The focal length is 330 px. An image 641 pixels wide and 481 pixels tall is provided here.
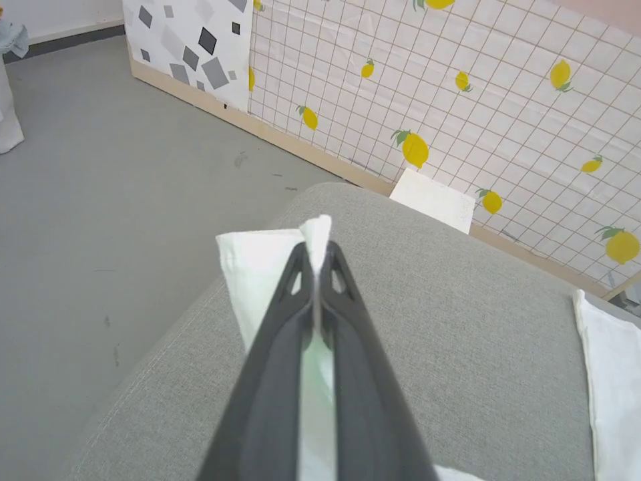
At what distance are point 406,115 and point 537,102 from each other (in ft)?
0.999

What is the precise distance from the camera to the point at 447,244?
0.483 m

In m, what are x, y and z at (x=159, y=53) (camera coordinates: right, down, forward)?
(-0.578, -0.676, 1.127)

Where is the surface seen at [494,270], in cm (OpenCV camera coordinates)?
(23.9, 4.2, 46.5)

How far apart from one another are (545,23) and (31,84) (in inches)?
62.97

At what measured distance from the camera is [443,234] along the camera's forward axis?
49.7 cm

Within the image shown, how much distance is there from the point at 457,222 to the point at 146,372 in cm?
79.4

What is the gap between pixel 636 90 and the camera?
67.2 centimetres

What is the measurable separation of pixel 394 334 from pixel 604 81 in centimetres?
75.1

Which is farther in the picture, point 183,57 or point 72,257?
point 183,57

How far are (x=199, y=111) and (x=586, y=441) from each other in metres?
1.345

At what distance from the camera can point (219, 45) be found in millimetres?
1011

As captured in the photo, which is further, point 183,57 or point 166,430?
point 183,57

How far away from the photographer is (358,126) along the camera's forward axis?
990 millimetres

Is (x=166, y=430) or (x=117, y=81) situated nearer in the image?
(x=166, y=430)

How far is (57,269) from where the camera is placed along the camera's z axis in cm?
69.0

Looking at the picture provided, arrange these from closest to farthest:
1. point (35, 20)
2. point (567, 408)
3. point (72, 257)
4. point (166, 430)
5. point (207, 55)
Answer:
point (166, 430)
point (567, 408)
point (72, 257)
point (207, 55)
point (35, 20)

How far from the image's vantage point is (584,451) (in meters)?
0.316

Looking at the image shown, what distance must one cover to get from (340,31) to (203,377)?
2.889ft

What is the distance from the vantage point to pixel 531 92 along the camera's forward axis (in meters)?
0.754

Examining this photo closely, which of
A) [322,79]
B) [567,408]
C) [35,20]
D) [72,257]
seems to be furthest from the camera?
[35,20]

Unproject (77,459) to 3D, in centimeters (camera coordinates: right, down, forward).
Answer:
(-18.1, 16.4, 23.3)

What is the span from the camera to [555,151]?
0.809m
